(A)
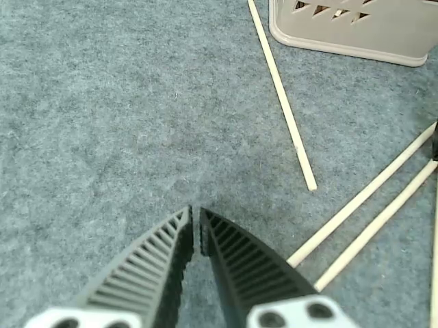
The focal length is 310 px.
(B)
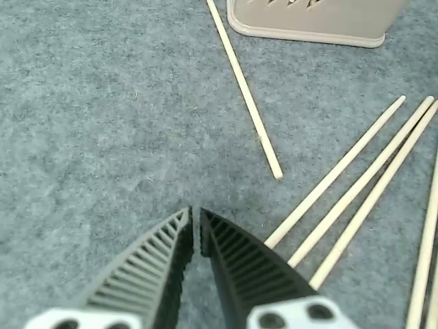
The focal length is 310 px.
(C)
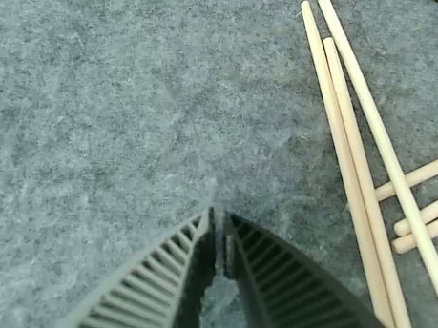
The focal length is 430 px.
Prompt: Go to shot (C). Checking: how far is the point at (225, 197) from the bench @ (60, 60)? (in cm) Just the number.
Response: 9.1

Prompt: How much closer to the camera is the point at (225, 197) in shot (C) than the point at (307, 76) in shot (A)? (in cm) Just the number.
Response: 4.3

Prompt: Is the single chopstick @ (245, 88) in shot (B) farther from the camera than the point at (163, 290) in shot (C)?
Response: Yes.

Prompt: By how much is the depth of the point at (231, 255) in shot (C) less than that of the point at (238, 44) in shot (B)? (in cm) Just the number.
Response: 8.6

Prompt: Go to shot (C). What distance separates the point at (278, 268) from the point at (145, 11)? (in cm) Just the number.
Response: 13.7

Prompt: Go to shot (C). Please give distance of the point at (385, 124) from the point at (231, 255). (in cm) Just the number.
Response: 9.5

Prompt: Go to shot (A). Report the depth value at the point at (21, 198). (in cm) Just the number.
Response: 15.6

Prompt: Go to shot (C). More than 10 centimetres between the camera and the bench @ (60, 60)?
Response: Yes.

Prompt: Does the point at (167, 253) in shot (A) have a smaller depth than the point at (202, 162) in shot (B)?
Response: Yes.

